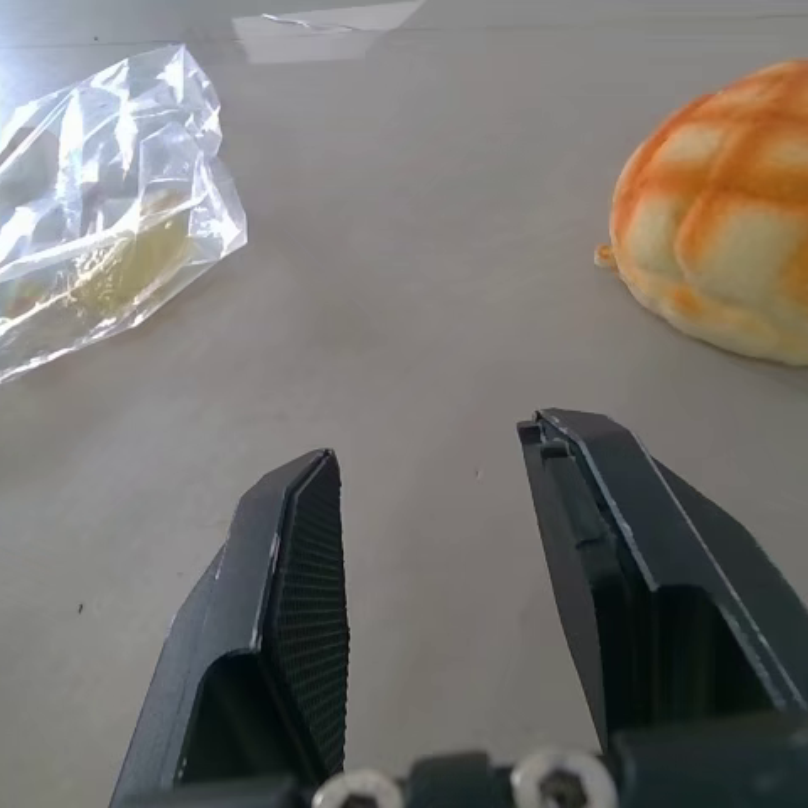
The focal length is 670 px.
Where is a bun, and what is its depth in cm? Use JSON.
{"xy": [773, 204], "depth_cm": 13.5}
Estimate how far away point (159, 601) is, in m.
0.149
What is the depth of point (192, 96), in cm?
28.3
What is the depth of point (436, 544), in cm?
11.1
